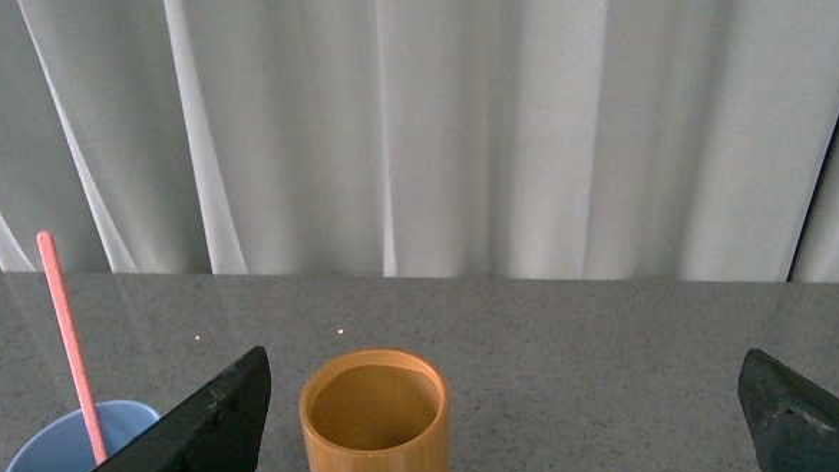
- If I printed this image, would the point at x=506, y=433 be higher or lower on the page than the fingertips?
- In the image, the point at x=506, y=433 appears lower than the fingertips.
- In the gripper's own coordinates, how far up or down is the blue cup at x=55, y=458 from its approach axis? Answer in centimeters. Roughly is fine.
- It's 21 centimeters down in the gripper's frame.
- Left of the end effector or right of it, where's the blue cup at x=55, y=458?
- Confirmed: left.
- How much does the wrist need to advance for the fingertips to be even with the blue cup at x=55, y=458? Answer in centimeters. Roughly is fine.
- 15 centimeters in the pointing direction.
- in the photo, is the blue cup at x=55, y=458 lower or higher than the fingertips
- In the photo, the blue cup at x=55, y=458 appears lower than the fingertips.
